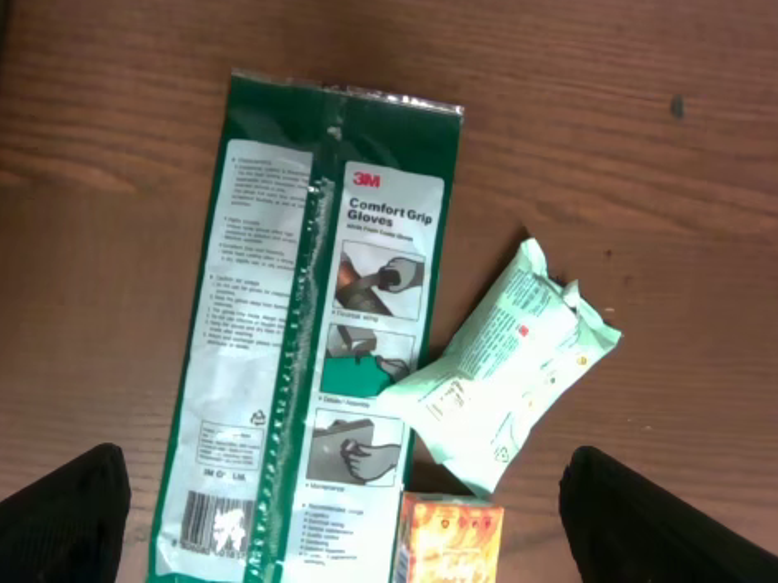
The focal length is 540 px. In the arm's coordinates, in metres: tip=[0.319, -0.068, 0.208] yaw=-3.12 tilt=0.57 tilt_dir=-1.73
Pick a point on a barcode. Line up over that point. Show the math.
Barcode: pixel (213, 534)
Spot straight below the gripper: (297, 385)
Offset right in the picture ≈ -0.043 m
Offset up in the picture ≈ -0.076 m
Picture right, in the arm's axes = (cos(yaw), sin(yaw)) = (cos(-3.12), sin(-3.12)) = (-1.000, -0.022)
Picture up, in the arm's axes = (-sin(yaw), cos(yaw)) = (0.022, -1.000)
Move = offset right * picture right + offset up * picture up = -0.043 * (-1.000, -0.022) + (-0.076) * (0.022, -1.000) = (0.041, 0.077) m
Goal = tip + move = (0.319, -0.068) + (0.041, 0.077) = (0.360, 0.009) m
Length of the move = sqrt(0.041^2 + 0.077^2) = 0.087 m
Lined up before moving (within 0.02 m)? 0.087 >= 0.02, so no
